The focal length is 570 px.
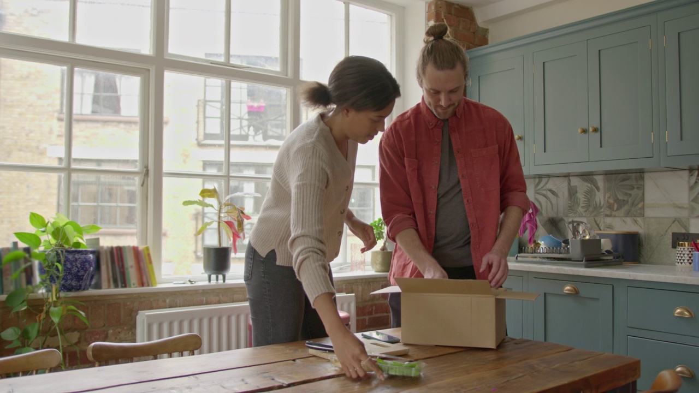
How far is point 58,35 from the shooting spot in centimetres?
288

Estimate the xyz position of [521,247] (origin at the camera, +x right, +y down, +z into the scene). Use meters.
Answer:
(1.17, 0.35, 3.89)

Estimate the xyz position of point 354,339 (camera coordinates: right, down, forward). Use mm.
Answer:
(10, 299, 1202)

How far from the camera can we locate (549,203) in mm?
3836

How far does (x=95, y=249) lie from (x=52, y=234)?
0.77 feet

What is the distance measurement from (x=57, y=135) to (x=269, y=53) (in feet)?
4.46

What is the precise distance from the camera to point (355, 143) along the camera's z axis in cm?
169

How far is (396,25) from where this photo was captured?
4.27 m

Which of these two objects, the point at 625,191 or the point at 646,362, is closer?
the point at 646,362

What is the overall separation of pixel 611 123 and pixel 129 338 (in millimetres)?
2797

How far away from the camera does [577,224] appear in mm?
3613

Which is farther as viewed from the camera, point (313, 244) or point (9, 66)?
point (9, 66)

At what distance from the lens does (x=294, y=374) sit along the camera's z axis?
1231 millimetres

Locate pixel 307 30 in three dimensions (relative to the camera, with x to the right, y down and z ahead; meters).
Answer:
(-0.28, -1.11, 3.82)

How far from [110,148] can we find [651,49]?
9.50 ft

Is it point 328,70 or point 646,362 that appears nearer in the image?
point 646,362

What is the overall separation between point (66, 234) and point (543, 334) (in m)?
2.51

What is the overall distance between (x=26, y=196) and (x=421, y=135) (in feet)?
6.47

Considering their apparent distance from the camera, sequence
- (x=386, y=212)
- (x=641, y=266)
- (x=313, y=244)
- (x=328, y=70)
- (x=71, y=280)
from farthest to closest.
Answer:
1. (x=328, y=70)
2. (x=641, y=266)
3. (x=71, y=280)
4. (x=386, y=212)
5. (x=313, y=244)

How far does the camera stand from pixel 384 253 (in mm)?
3771

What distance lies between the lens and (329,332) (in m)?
1.21

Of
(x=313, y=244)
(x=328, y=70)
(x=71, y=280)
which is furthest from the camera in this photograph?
(x=328, y=70)

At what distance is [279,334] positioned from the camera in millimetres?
1575
